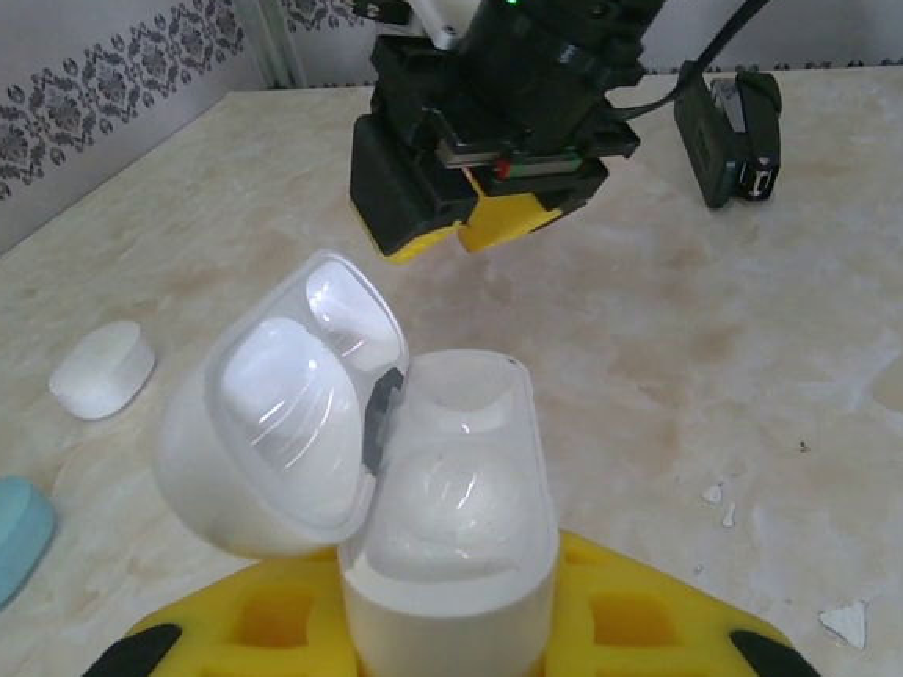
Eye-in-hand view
Input: If the pale blue case at [5, 517] is the target, which direction of camera turn would worsen the aim, right or left? Return JSON.
Output: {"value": "right"}
Input: Which half of the photo would a careless crop have to discard to lose the small white pebble-shaped case at [108, 365], right or left? Return JSON.
Output: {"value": "left"}
